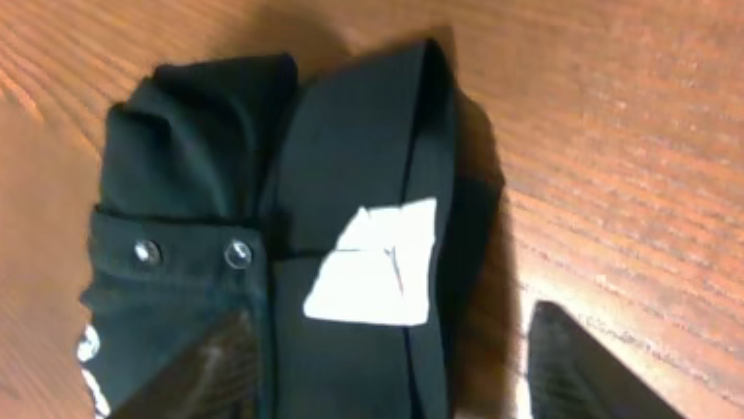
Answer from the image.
* **fingertip distance (the garment near x=250, y=156) (mm):** 195
